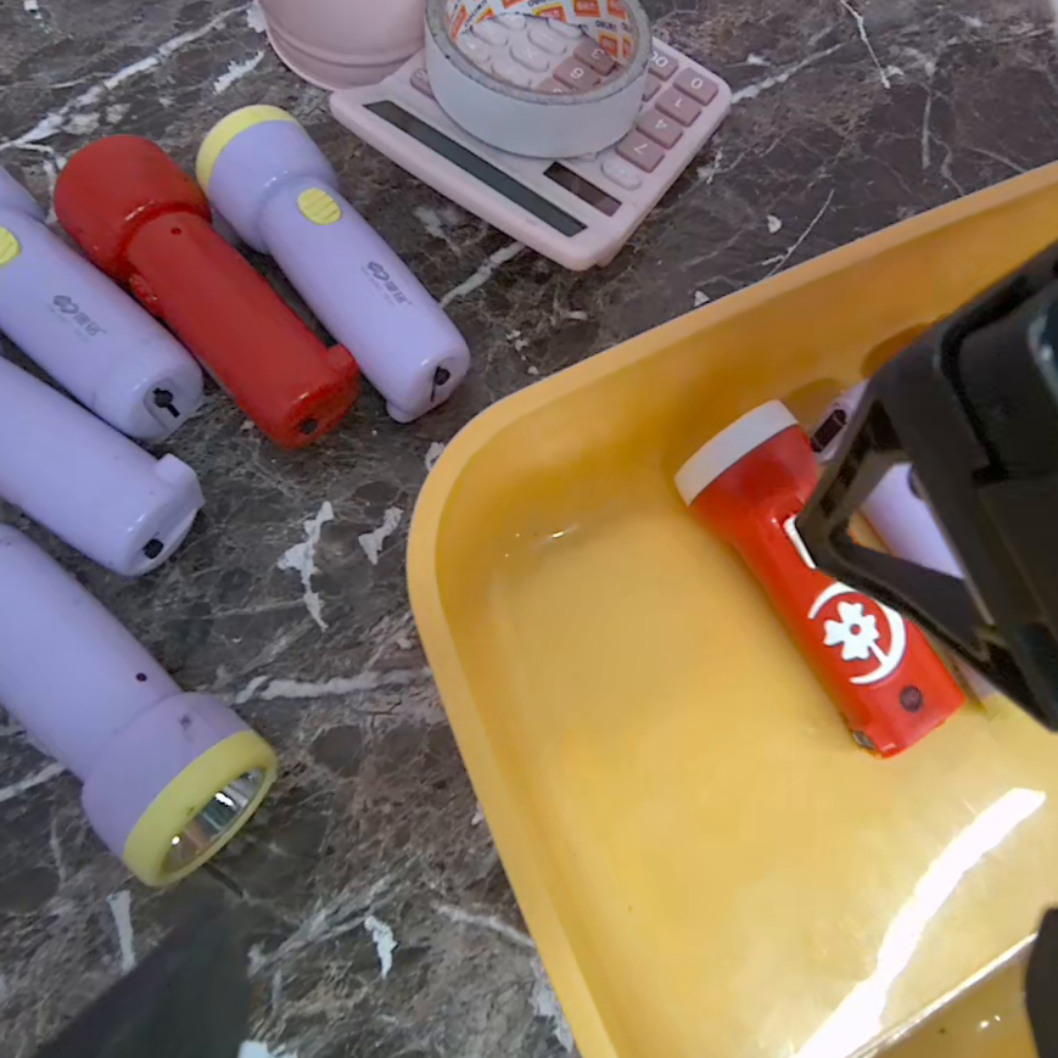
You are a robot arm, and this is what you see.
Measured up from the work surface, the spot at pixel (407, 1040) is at 0.0 inches.
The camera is 11.7 inches above the work surface.
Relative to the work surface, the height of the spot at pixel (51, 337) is 1.4 inches.
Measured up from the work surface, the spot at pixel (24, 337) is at 1.3 inches.
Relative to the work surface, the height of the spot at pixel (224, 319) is 1.3 inches.
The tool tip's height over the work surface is 7.5 inches.
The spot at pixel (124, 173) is 1.6 inches above the work surface.
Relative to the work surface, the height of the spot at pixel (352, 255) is 1.5 inches.
